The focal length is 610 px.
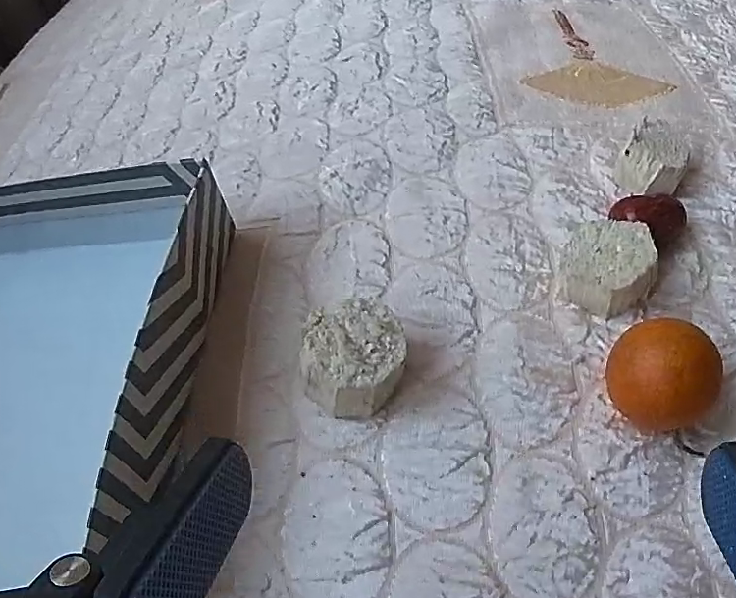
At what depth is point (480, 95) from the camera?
26.8 cm

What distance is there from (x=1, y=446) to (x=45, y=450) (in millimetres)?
23

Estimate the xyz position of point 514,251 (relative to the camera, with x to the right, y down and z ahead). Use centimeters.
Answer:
(5.1, -1.6, 20.6)

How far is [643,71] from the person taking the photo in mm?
270

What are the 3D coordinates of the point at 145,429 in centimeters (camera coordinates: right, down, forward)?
(-6.4, 3.6, 16.0)

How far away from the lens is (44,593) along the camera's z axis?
0.231 feet

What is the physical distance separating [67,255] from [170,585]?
19.6cm

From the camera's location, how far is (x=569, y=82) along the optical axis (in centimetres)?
26.8

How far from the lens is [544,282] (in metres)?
0.197

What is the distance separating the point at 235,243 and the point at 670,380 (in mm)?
162

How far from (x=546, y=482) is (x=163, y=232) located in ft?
0.559

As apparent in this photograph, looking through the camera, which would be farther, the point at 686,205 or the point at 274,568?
the point at 686,205

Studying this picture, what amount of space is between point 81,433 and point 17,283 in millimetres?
94

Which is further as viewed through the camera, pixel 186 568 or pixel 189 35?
pixel 189 35

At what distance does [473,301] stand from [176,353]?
0.317 feet

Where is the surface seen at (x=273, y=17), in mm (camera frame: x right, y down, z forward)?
(-67, -180, 359)

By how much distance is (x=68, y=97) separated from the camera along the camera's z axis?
0.342 m

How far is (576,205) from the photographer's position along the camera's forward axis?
216 millimetres

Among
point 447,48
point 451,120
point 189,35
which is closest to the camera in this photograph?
point 451,120

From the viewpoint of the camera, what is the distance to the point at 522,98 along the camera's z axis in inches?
10.39

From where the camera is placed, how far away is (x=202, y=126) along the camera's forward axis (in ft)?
0.945

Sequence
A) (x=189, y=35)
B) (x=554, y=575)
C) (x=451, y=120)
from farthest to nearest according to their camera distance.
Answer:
(x=189, y=35)
(x=451, y=120)
(x=554, y=575)

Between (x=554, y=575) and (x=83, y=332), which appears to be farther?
(x=83, y=332)
